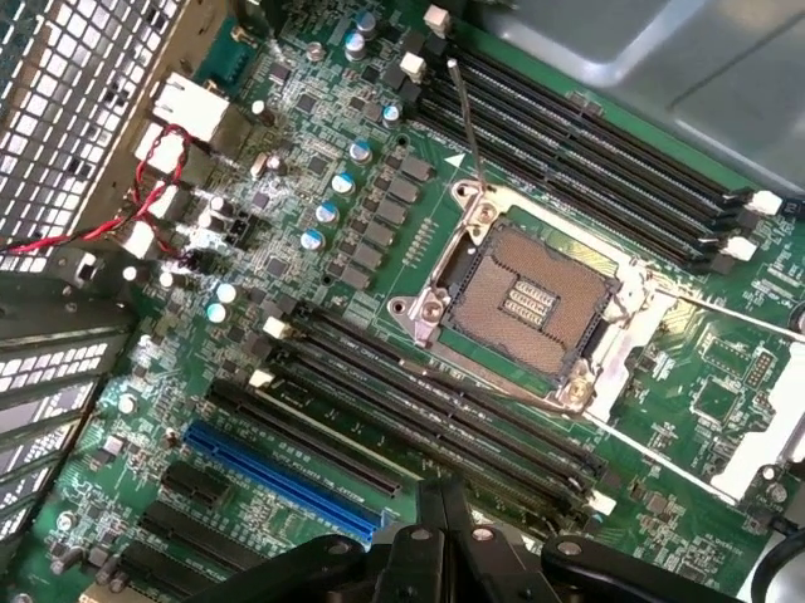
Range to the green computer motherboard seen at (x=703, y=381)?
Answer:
21.3 centimetres, roughly.
